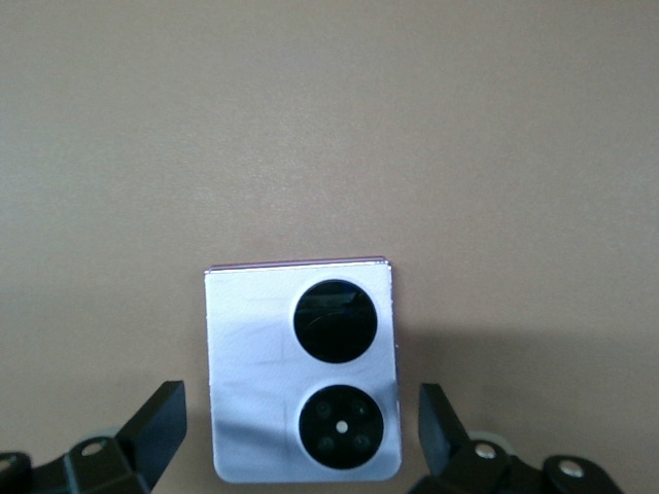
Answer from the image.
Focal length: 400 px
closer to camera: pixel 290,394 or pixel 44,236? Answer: pixel 290,394
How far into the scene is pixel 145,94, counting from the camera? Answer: 18.1 cm
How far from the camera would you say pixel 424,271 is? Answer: 16.8 cm
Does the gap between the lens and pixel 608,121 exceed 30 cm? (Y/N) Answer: N
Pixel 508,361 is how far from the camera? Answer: 16.4 cm
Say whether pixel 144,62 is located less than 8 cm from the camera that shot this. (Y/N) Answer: N
